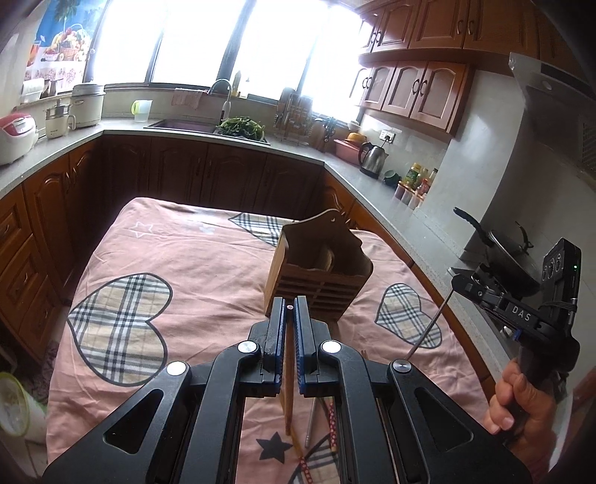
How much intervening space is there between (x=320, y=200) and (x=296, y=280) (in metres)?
1.093

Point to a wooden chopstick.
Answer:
(289,376)

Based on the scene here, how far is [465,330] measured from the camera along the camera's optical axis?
43.6 cm

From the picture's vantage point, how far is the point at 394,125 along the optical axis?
4.905 ft

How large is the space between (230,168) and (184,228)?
0.888 meters

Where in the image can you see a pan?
(510, 249)

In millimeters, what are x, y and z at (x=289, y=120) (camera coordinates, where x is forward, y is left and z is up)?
(1499, -22, 895)

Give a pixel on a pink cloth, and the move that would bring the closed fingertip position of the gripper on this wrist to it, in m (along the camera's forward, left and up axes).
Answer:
(194, 253), offset (0.307, 0.186, 0.017)

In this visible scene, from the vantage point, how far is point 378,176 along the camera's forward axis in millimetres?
1489

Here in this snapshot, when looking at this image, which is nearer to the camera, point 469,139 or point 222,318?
point 222,318

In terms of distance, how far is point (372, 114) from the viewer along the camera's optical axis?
174.5 cm

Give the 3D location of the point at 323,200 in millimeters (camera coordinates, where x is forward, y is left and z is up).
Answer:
(1330, -213, 256)

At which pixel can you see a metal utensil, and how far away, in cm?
(310, 427), 22.8 cm

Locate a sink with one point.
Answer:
[186, 124]

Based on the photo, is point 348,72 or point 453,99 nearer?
point 453,99

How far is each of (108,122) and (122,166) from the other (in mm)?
444

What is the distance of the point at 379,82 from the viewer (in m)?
1.229

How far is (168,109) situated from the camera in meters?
1.369

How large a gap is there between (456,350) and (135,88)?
7.606 feet

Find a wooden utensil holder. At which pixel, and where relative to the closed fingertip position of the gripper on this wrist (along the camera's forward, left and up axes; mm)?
(317, 276), offset (202, -44, -11)

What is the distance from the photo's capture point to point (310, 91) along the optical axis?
170.8cm

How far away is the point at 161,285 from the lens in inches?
13.61
